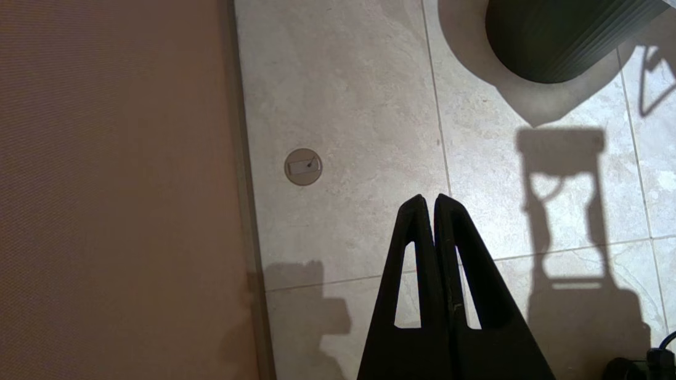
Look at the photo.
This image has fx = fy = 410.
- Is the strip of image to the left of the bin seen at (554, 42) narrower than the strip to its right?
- No.
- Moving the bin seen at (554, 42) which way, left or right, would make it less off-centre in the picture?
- Left.
